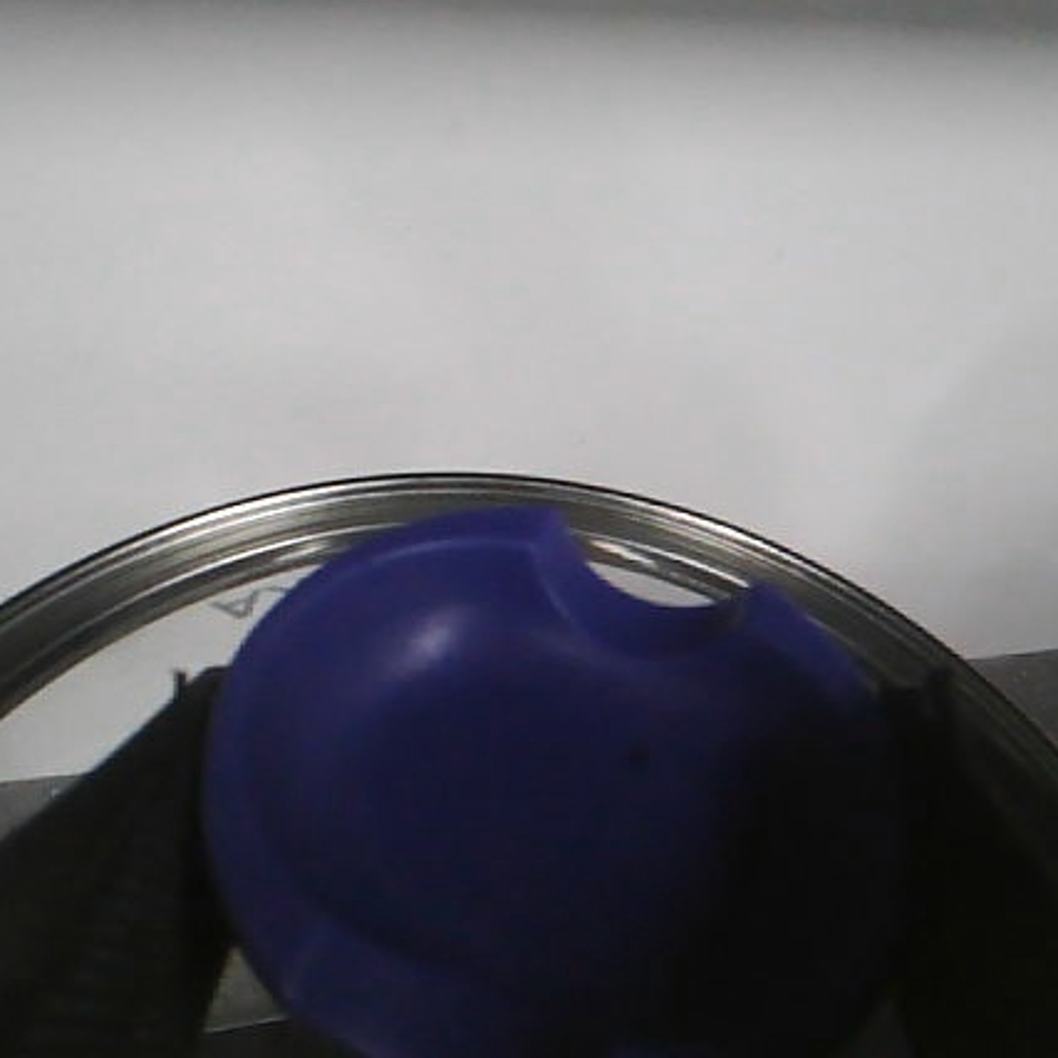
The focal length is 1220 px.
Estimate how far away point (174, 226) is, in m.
0.308
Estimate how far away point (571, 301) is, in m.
0.352
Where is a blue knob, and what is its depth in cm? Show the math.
Position in the image: (533, 811)
Endpoints: (206, 782), (898, 782)
Span in the image = 898 − 206 = 692 px
Actual span ≈ 5.3 cm
Distance from the camera = focal length × actual span / span in the image = 1220 × 5.3 / 692 = 9.3 cm
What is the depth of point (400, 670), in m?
0.105
